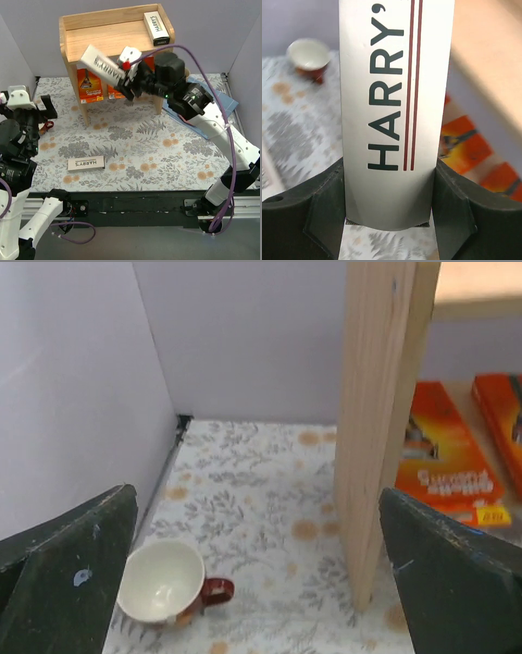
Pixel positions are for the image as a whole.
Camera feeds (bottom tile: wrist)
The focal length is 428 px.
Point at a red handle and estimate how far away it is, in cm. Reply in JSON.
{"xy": [223, 587], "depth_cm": 52.0}
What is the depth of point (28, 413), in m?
0.447
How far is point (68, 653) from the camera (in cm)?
9.8
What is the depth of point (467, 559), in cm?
8.6
